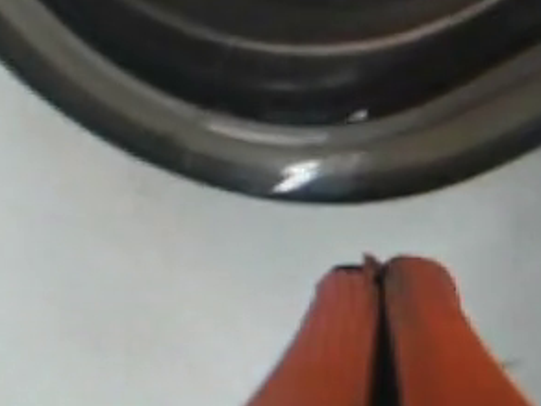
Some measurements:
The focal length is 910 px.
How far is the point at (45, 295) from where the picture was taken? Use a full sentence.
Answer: The point at (45, 295) is at a depth of 204 millimetres.
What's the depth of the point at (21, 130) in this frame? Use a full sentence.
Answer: The point at (21, 130) is at a depth of 188 millimetres.
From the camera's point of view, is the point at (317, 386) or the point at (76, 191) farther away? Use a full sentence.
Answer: When the point at (76, 191) and the point at (317, 386) are compared by camera distance, the farther is the point at (76, 191).
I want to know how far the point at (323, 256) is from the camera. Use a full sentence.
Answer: Looking through the camera, the point at (323, 256) is about 179 millimetres away.
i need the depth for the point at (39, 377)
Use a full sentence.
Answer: The estimated depth of the point at (39, 377) from the camera is 214 millimetres.
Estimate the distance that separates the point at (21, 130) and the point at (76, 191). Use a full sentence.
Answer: As the crow flies, the point at (21, 130) to the point at (76, 191) is 16 millimetres.
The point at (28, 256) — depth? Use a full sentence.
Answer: Relative to the camera, the point at (28, 256) sits at a depth of 201 millimetres.
